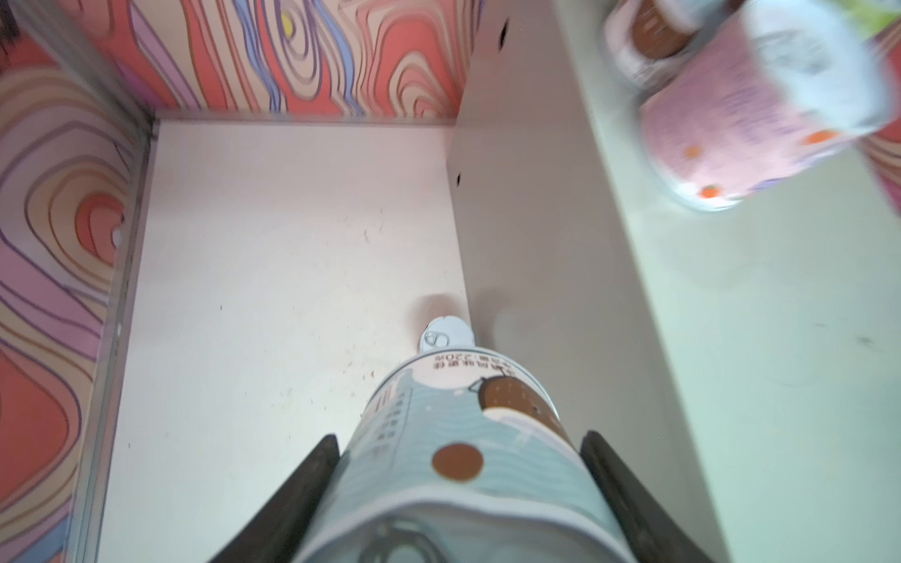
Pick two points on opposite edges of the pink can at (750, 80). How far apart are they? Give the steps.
Real size ~ 7.2 cm
Endpoints: (721, 28), (801, 171)
Size in the image = sqrt((801 - 721)**2 + (171 - 28)**2) = 164 px
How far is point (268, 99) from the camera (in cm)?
54.4
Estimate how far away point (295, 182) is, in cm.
51.7
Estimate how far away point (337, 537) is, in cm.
5.3
